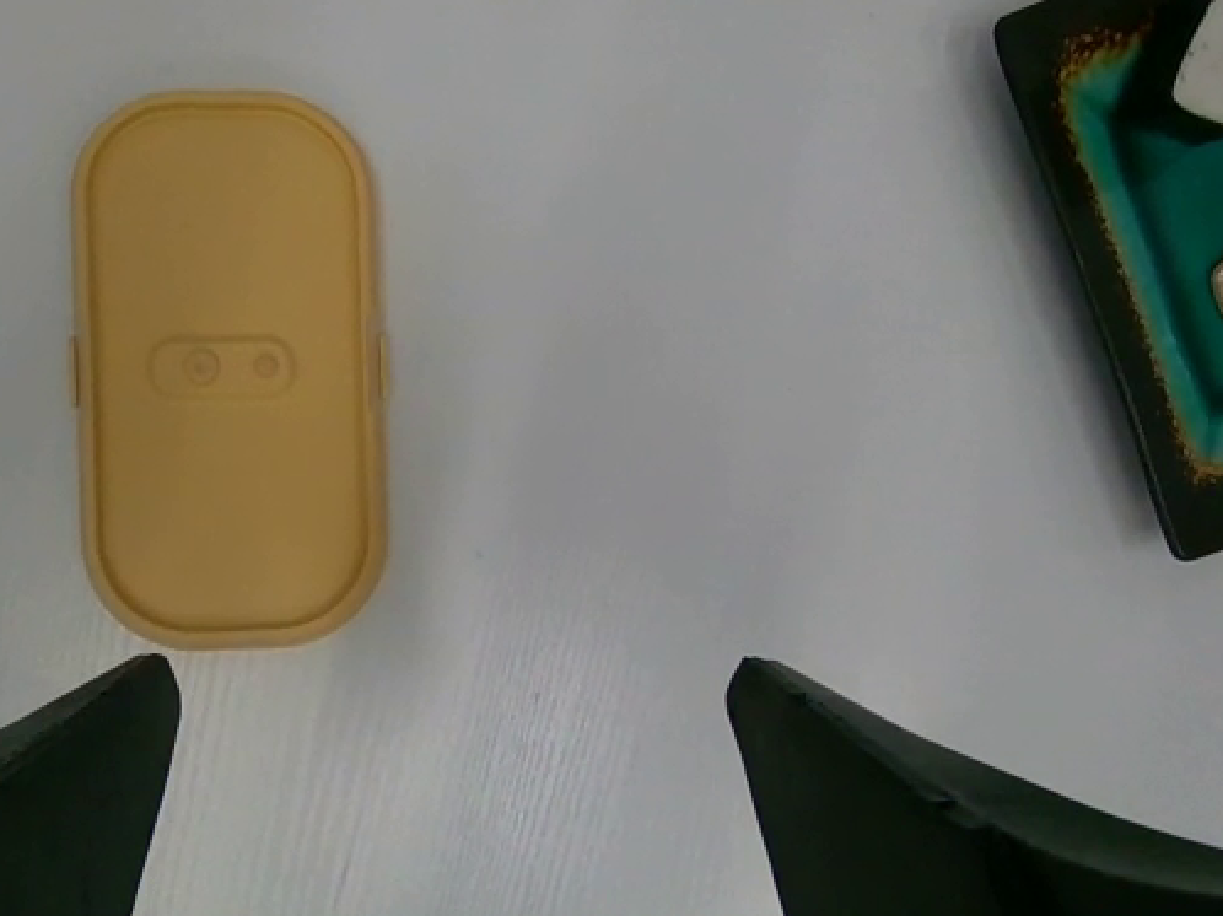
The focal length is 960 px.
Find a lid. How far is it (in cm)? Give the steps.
Pixel: (227, 241)
Endpoints: (225, 93), (234, 643)
Apparent span = sqrt((234 - 225)^2 + (643 - 93)^2) = 550 px
Physical span: about 18.5 cm
Depth = focal length * physical span / apparent span = 960 * 18.5 / 550 = 32.3 cm
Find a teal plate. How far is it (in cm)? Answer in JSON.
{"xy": [1153, 187], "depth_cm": 34.9}
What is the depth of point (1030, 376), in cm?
35.7
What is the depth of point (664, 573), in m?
0.34
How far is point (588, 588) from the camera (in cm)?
33.8
